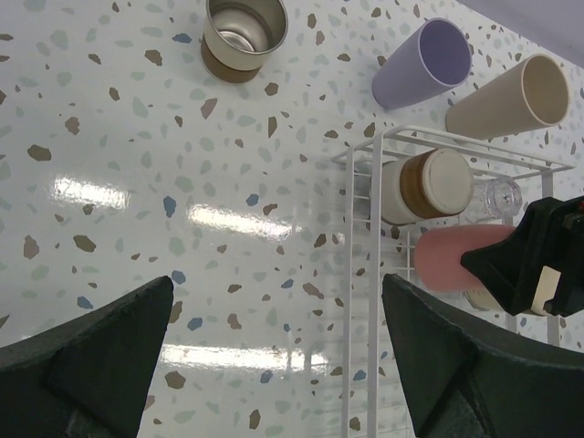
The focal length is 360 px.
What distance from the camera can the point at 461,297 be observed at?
507mm

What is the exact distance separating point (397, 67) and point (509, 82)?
134 millimetres

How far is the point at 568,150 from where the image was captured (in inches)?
24.91

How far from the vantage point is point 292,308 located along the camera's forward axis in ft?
1.340

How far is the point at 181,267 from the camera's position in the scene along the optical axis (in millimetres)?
366

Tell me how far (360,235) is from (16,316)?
363 millimetres

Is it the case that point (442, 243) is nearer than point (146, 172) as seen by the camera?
No

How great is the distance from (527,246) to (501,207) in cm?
13.4

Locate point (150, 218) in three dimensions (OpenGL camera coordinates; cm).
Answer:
(-14.9, 0.3, -35.8)

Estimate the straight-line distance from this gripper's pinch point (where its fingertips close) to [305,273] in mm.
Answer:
273

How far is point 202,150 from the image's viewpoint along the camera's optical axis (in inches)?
15.06

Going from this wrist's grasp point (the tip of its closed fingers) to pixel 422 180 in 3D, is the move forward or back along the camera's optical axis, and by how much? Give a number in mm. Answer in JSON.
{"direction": "forward", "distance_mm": 186}

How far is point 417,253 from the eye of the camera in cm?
42.3

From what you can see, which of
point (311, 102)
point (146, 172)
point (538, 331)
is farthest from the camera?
point (538, 331)

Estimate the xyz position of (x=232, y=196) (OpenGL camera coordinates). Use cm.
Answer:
(-7.2, 2.8, -39.2)

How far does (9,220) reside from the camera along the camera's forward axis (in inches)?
12.31

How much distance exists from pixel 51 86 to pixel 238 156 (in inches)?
7.38

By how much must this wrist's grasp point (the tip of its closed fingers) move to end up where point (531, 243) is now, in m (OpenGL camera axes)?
(0.183, 0.009, -0.115)

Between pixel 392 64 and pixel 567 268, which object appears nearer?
pixel 567 268

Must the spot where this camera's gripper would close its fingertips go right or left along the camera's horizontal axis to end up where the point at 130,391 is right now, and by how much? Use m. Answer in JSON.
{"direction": "left", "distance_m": 0.043}

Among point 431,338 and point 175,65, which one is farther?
point 175,65

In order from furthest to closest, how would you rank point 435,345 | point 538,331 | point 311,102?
1. point 538,331
2. point 311,102
3. point 435,345

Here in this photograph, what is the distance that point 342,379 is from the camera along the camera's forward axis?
1.395 ft

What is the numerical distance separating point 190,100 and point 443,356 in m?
0.368

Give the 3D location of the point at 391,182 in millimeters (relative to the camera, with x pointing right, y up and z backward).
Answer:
(98, 41, -371)

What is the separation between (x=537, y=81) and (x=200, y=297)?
487mm

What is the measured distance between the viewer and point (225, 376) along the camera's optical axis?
0.374m
